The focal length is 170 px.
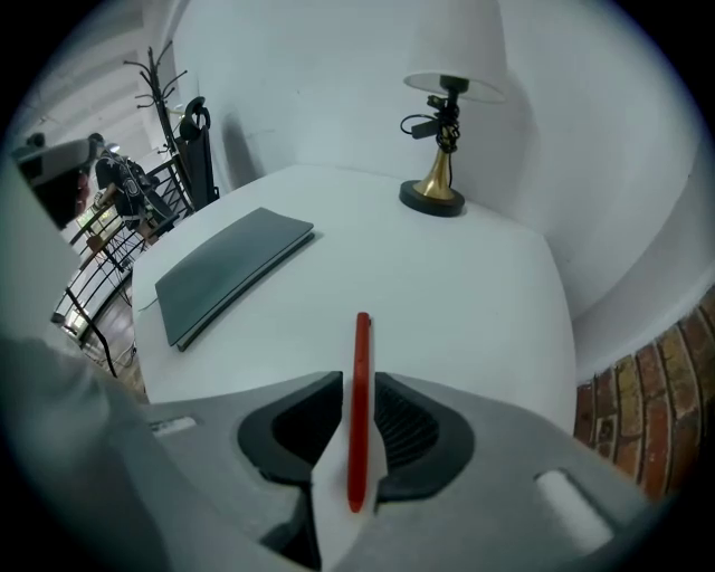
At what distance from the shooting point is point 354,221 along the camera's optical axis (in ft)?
0.862

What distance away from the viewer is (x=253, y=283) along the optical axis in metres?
0.181

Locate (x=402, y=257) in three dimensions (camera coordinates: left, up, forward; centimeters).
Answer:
(-5.6, 3.7, 21.0)

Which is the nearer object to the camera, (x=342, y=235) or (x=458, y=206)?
(x=342, y=235)

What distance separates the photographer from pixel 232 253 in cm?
20.1

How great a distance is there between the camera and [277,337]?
142 mm

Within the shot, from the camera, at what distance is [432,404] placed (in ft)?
0.201

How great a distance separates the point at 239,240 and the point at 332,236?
5.56 inches

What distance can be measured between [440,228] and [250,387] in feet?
1.056

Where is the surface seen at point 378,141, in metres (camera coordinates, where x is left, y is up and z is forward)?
(-0.051, 0.385, 0.365)

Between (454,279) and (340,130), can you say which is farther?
(340,130)

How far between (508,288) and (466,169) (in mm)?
302

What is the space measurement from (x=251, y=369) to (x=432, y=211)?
0.344 metres

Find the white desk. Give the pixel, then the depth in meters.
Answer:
[470, 301], 0.168 meters

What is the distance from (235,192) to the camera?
397 mm

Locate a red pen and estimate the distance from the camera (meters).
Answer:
(361, 380), 0.118 meters

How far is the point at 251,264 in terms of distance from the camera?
7.33 inches

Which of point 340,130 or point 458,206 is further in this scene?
point 340,130

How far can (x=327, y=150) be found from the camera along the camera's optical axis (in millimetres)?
455
